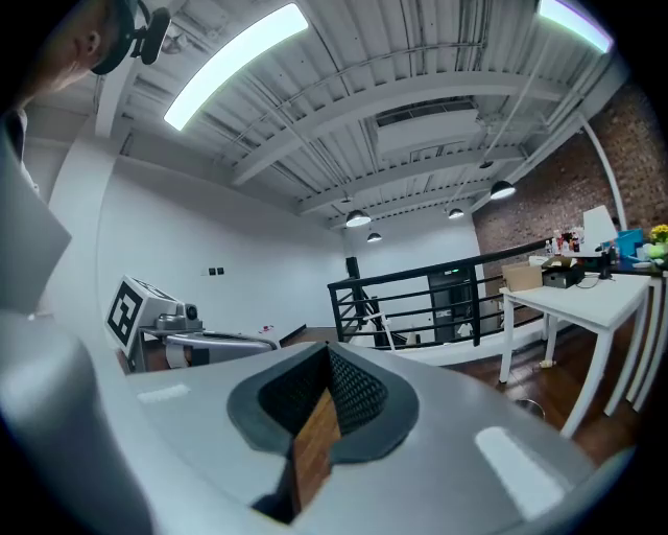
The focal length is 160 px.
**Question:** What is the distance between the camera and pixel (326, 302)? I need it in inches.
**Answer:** roughly 175.0 in

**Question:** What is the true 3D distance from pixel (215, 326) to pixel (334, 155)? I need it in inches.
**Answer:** roughly 123.6 in

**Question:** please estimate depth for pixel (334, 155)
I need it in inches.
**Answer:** roughly 93.7 in

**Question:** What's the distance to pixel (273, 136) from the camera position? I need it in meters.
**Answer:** roughly 1.681 m

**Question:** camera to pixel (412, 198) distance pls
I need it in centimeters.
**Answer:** roughly 447.3 cm

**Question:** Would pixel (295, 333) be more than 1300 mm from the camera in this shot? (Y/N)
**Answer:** Y

